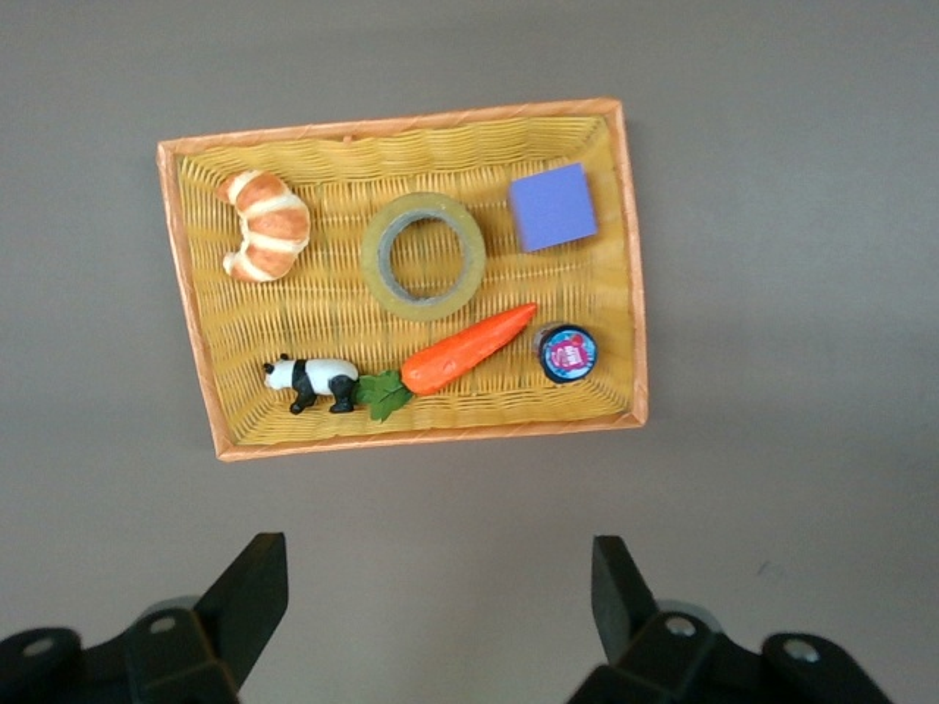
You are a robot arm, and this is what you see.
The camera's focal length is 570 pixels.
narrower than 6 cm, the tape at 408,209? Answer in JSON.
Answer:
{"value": false}
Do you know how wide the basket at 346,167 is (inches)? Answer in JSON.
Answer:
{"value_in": 10.9}
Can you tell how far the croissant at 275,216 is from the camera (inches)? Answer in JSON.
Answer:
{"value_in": 19.4}
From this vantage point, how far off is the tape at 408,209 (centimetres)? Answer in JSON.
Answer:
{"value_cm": 49.1}
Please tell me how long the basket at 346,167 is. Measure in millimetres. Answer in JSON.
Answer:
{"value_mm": 395}
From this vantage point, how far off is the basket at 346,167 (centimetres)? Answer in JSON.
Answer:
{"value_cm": 51.8}
